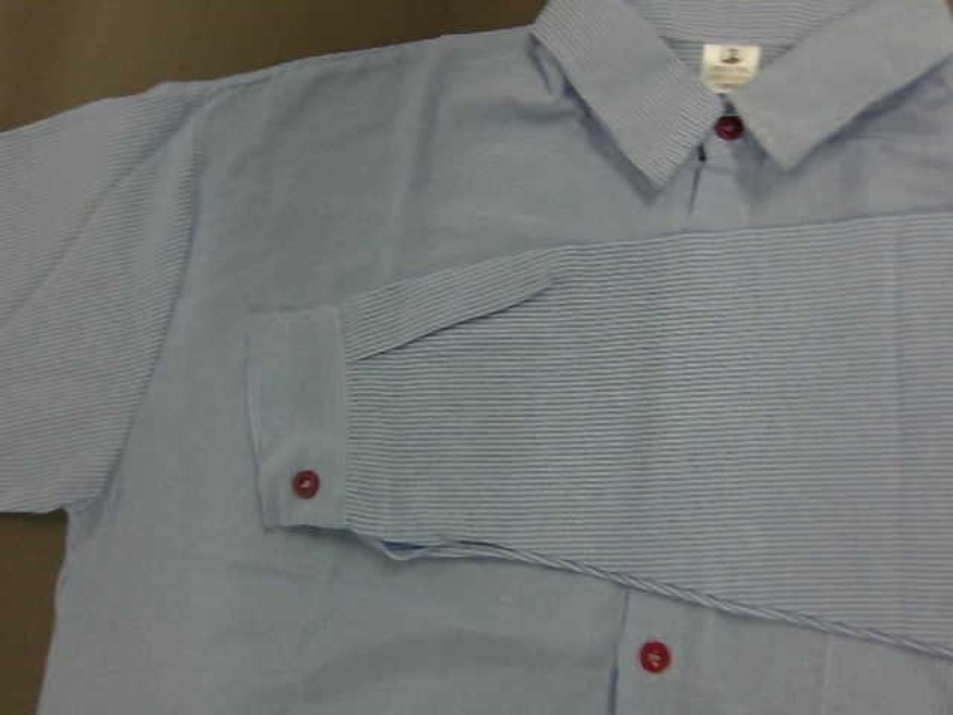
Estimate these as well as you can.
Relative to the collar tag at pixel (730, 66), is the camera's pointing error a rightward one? No
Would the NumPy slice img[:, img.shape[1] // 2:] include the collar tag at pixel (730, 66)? Yes
